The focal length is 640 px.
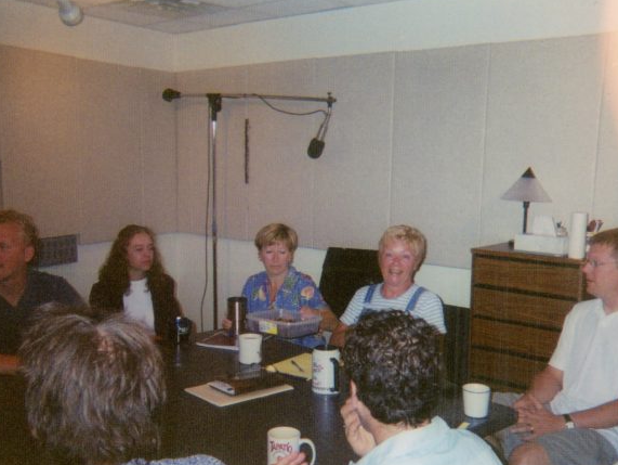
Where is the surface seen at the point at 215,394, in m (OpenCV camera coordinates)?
(-0.30, 0.52, 2.04)

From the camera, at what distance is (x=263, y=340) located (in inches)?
108

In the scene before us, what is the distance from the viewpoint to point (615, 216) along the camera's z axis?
10.9ft

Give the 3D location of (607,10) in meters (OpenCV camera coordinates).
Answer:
(1.54, -1.15, 3.28)

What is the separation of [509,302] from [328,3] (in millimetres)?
2251

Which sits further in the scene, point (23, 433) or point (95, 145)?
point (95, 145)

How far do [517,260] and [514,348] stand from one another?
456 mm

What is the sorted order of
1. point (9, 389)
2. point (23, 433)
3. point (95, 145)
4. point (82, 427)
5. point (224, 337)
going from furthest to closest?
point (95, 145)
point (224, 337)
point (9, 389)
point (23, 433)
point (82, 427)

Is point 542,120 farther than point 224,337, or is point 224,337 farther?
point 542,120

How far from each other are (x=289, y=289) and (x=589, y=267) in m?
1.44

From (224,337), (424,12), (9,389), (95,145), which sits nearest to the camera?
(9,389)

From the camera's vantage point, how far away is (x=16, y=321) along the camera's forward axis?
2.66 meters

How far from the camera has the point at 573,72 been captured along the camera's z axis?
3414 mm

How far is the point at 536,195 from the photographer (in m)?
3.43

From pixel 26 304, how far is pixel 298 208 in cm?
232

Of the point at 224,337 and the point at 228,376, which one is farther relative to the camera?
the point at 224,337

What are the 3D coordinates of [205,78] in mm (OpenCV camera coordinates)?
(-841, -1244, 5168)

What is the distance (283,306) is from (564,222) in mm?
1608

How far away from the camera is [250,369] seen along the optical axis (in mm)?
2333

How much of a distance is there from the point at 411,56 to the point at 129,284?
2196mm

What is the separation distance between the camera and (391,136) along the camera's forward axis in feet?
13.5

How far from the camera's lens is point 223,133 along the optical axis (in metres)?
5.10

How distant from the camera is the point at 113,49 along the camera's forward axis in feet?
15.9
